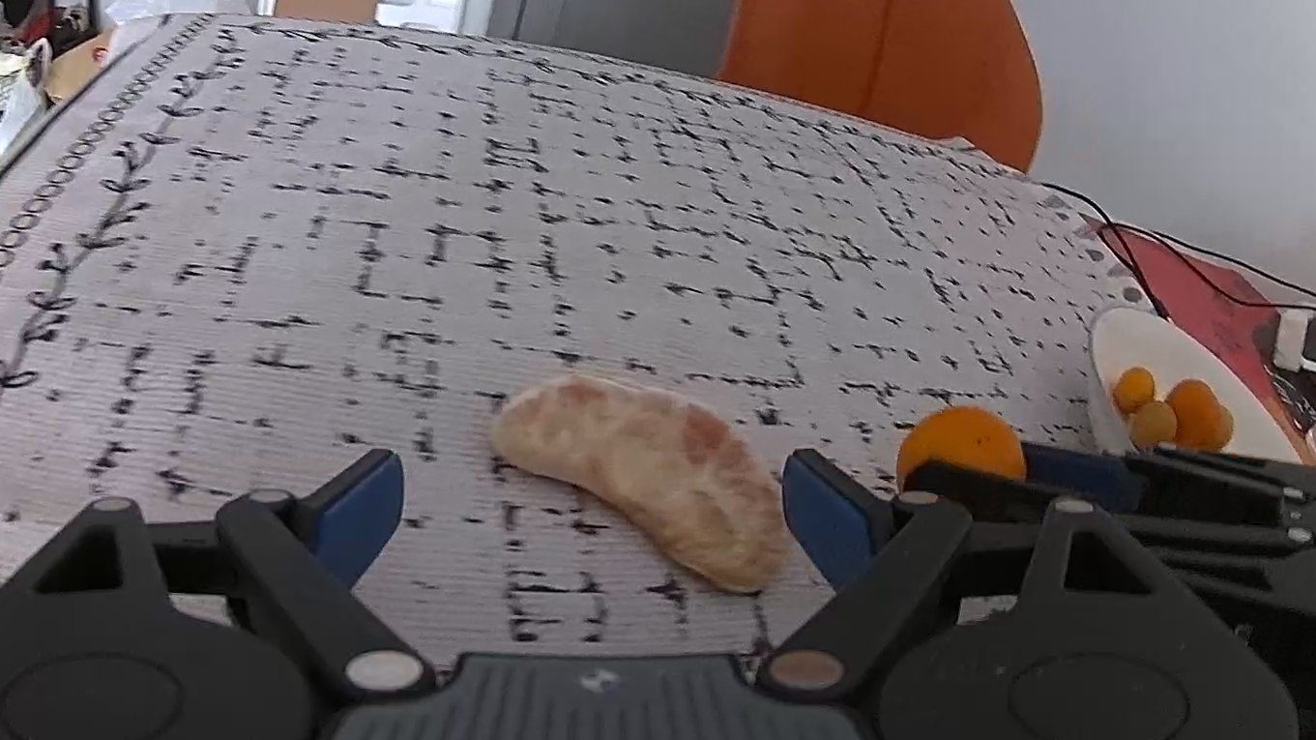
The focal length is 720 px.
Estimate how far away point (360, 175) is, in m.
0.279
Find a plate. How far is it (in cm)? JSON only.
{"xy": [1125, 350], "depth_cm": 29.7}
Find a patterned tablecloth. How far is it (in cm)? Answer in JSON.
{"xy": [410, 186], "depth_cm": 28.2}
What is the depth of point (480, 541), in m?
0.173
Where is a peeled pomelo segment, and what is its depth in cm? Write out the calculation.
Location: (652, 476)
Edges: (527, 390), (788, 544)
Size in pixels = sqrt((788 - 527)**2 + (544 - 390)**2) = 303 px
Real size ~ 8.4 cm
Depth = focal length * real size / size in pixels = 720 * 8.4 / 303 = 20.0 cm
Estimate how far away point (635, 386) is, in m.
0.207
